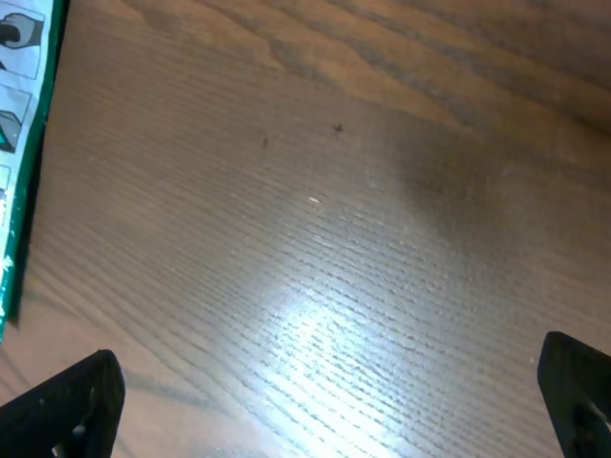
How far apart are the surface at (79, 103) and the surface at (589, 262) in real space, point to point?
~11.0 in
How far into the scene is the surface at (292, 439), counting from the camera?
~8.5 in
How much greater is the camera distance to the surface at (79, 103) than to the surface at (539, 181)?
~3.5 in
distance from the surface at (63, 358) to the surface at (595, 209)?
~12.2 in
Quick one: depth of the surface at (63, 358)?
~10.8 in
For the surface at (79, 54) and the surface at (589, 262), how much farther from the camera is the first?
~3.6 in
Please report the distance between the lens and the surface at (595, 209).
~6.1 in
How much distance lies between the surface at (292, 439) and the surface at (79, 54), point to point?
~9.9 in
